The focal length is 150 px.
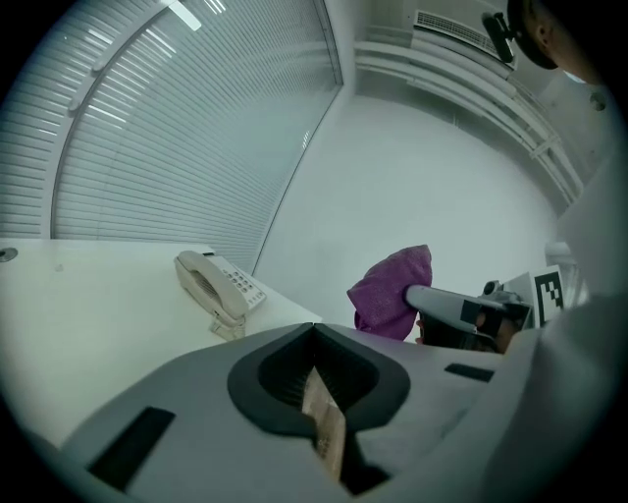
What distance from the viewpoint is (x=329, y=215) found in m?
1.032

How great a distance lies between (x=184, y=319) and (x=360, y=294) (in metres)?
0.327

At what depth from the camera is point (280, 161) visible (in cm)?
85.7

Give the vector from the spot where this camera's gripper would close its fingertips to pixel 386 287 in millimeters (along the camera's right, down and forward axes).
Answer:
(71, -14, 38)

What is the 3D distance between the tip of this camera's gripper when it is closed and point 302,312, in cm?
41.2

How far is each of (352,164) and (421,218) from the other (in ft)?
2.145

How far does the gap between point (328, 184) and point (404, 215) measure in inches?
23.88

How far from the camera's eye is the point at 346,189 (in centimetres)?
100.7

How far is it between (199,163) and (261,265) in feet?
2.688

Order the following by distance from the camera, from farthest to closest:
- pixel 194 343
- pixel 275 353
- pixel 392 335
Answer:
pixel 194 343, pixel 392 335, pixel 275 353

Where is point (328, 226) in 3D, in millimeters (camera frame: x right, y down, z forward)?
(110, -177, 1038)

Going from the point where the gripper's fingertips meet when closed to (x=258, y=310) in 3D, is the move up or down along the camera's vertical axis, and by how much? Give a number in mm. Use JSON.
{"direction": "down", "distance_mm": 112}

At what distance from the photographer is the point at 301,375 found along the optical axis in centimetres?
8.6

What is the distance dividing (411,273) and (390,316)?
2.08 inches

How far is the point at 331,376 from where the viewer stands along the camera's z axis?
0.082 meters

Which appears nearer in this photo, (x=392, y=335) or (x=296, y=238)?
(x=392, y=335)

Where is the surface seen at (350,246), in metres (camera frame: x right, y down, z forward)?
(0.270, -0.037, 1.026)

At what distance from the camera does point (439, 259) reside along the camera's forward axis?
94.2cm

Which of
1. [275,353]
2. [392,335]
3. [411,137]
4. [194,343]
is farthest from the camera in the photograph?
[411,137]

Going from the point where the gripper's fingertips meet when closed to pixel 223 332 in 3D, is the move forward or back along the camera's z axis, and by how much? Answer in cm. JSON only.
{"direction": "forward", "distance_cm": 13.6}

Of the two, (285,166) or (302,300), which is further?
(302,300)

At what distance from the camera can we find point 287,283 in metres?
1.104

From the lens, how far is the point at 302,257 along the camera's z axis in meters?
1.075

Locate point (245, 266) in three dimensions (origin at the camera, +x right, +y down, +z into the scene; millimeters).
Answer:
(-486, 112, 1018)

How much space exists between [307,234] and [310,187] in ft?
1.152

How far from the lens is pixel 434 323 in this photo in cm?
12.9
